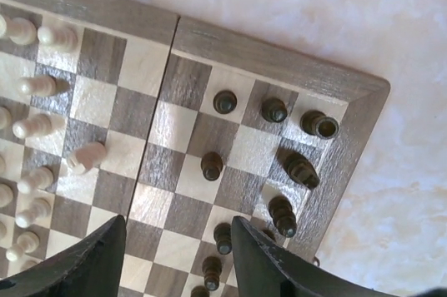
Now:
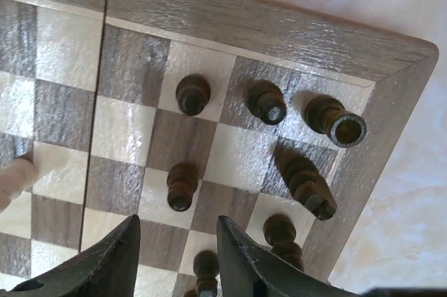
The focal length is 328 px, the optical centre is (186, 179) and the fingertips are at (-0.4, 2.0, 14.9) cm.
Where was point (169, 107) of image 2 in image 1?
[207, 111]
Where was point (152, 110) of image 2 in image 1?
[195, 112]
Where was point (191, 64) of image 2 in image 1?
[225, 83]
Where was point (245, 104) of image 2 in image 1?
[260, 112]
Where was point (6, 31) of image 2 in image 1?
[103, 54]
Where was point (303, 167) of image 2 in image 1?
[298, 157]
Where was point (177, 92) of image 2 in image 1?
[214, 100]
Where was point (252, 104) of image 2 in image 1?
[264, 111]
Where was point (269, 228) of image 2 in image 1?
[272, 204]
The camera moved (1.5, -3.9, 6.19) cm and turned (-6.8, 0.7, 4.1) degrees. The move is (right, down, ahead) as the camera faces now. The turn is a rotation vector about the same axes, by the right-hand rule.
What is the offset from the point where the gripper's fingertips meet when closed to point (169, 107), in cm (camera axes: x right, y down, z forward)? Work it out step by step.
In image 1: (207, 111)
Lens distortion: small
With the camera's turn undone = (207, 111) rotated by (6.8, -0.7, -4.1) degrees = (197, 68)
Shift in y = 68 - 107 = -39 px
Pixels from centre = 68 - 179 = -111 px
Depth = (focal length * move down - pixels from centre * move ahead) / shift = (328 * (-3.9) - (-111) * 6.19) / (-39) = (-1279.2 - (-687.09)) / (-39) = -592.11 / (-39) = 15.2 cm
Right of the camera = (x - centre x) * depth / focal length = (169 - 186) * 15.2 / 328 = -0.8 cm
Down from the camera = (y - centre y) * depth / focal length = (107 - 179) * 15.2 / 328 = -3.3 cm
Offset = (right, down, depth) - fingertips = (-0.8, -3.3, 15.2) - (-0.4, 2.0, 14.9) = (-0.4, -5.3, 0.3) cm
Would closing now pinch that exact spot? no
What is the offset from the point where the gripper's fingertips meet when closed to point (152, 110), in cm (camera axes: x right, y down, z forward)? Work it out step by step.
In image 1: (195, 112)
Lens distortion: small
With the camera's turn undone = (195, 112) rotated by (6.8, -0.7, -4.1) degrees = (185, 70)
Shift in y = 70 - 110 = -40 px
Pixels from centre = 70 - 179 = -109 px
Depth = (focal length * move down - pixels from centre * move ahead) / shift = (328 * (-3.9) - (-109) * 6.19) / (-40) = (-1279.2 - (-674.71)) / (-40) = -604.49 / (-40) = 15.1 cm
Right of the camera = (x - centre x) * depth / focal length = (152 - 186) * 15.1 / 328 = -1.6 cm
Down from the camera = (y - centre y) * depth / focal length = (110 - 179) * 15.1 / 328 = -3.2 cm
Offset = (right, down, depth) - fingertips = (-1.6, -3.2, 15.1) - (-0.4, 2.0, 14.9) = (-1.2, -5.2, 0.2) cm
Would closing now pinch that exact spot? no
